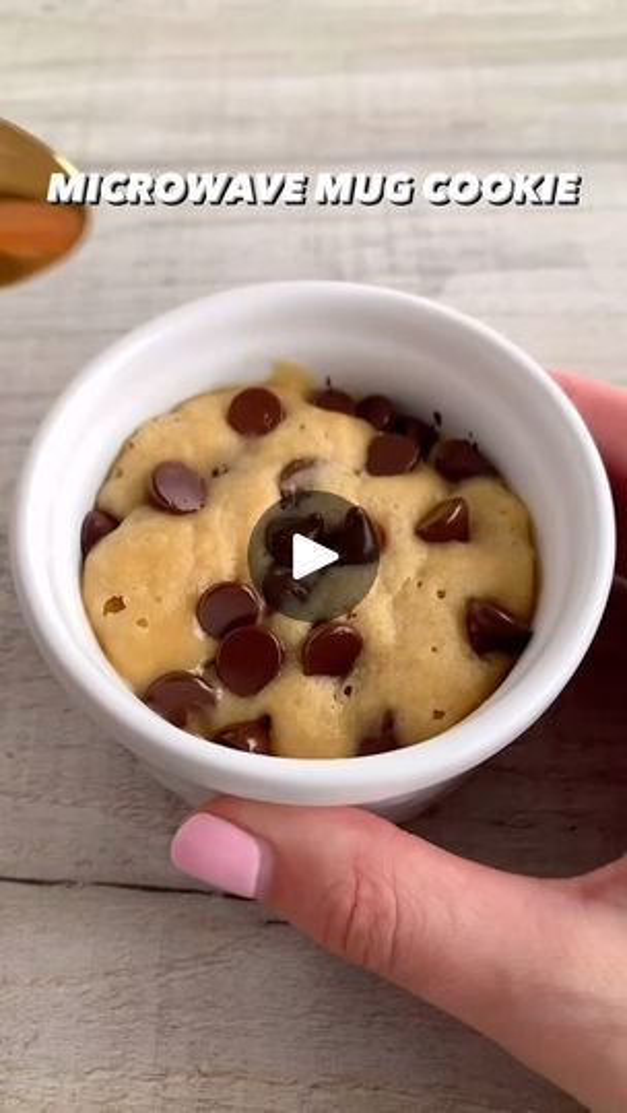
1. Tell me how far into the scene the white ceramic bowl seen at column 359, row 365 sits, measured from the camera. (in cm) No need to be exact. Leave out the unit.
33
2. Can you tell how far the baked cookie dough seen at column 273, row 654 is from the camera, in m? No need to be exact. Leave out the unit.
0.30
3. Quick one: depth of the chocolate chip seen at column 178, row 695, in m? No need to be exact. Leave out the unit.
0.30
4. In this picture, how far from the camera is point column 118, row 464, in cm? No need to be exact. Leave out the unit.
33
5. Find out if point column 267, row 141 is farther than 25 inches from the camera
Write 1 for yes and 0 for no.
0
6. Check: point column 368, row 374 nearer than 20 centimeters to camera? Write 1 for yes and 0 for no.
0
